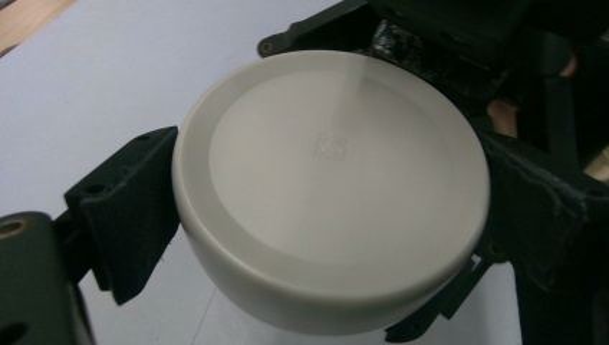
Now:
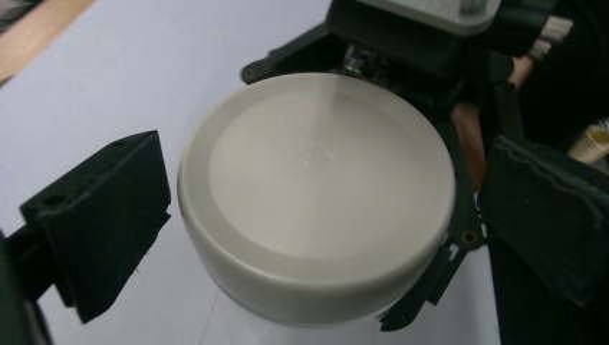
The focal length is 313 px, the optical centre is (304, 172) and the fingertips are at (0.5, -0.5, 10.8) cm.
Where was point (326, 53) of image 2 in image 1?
[352, 33]
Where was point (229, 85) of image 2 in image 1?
[242, 61]
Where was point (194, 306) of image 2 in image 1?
[192, 296]
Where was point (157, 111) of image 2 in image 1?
[165, 87]
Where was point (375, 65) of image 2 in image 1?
[408, 46]
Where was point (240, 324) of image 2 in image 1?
[235, 319]
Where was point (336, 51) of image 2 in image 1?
[365, 30]
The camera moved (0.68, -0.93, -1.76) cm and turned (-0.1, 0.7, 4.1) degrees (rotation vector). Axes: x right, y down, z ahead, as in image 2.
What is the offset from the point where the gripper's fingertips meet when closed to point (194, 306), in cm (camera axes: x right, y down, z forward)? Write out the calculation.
In image 1: (192, 296)
Lens distortion: small
With the camera's turn undone = (192, 296) rotated by (0.1, -0.7, -4.1) degrees = (197, 304)
Disparity in x = 197 − 194 = 3 px, too small to triangulate
Depth ≈ 22.1 cm
Right of the camera = (x − centre x) × depth ÷ focal length = (194 − 304) × 22.1 ÷ 313 = -7.8 cm
Down from the camera = (y − centre y) × depth ÷ focal length = (306 − 172) × 22.1 ÷ 313 = 9.5 cm
Offset = (right, down, depth) − fingertips = (-7.8, 9.5, 22.1) − (0.5, -0.5, 10.8) = (-8.3, 10.0, 11.3) cm
Between the fingers? no
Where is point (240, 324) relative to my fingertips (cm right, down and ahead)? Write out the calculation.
In image 1: (235, 319)
Lens distortion: small
With the camera's turn undone = (235, 319) rotated by (0.1, -0.7, -4.1) degrees = (242, 323)
Disparity in x = 242 − 240 = 2 px, too small to triangulate
Depth ≈ 21.6 cm
Right of the camera = (x − centre x) × depth ÷ focal length = (240 − 304) × 21.6 ÷ 313 = -4.4 cm
Down from the camera = (y − centre y) × depth ÷ focal length = (324 − 172) × 21.6 ÷ 313 = 10.5 cm
Offset = (right, down, depth) − fingertips = (-4.4, 10.5, 21.6) − (0.5, -0.5, 10.8) = (-4.9, 11.0, 10.8) cm
Between the fingers? no
